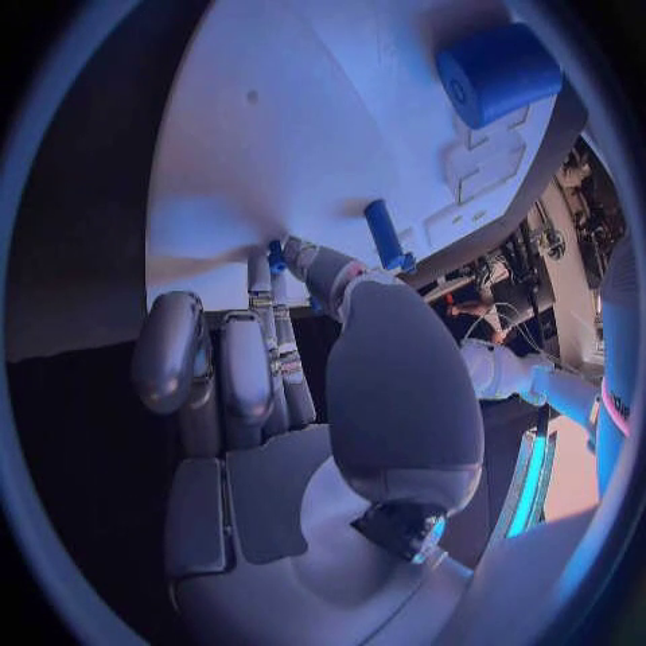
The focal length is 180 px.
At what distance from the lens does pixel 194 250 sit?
0.099m

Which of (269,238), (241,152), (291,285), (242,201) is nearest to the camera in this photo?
(241,152)

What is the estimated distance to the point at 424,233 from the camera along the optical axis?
0.199 metres

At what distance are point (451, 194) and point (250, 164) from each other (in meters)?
0.187

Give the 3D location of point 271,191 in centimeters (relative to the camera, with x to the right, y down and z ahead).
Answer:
(-2.6, -5.8, 8.9)

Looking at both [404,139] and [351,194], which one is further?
[351,194]

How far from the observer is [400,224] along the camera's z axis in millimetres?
170

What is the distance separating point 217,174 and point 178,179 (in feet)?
0.060

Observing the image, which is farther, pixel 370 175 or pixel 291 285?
pixel 291 285

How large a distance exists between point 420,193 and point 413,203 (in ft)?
0.043

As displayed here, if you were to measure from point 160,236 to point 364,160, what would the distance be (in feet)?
0.403

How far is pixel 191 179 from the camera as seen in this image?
0.199 feet

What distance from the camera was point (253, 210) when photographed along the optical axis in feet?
0.313

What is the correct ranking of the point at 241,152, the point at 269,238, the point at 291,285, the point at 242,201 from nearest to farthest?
1. the point at 241,152
2. the point at 242,201
3. the point at 269,238
4. the point at 291,285

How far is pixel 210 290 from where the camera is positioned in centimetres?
15.2

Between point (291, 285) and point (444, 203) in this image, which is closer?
point (444, 203)

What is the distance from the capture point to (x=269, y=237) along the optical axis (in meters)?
0.123

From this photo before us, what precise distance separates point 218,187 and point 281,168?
33 millimetres

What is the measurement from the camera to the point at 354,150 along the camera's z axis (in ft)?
0.267

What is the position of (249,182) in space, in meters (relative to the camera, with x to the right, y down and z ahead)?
(-0.035, -0.057, 0.078)

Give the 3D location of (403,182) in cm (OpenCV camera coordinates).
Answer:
(6.4, -8.5, 11.3)

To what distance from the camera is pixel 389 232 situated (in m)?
0.108
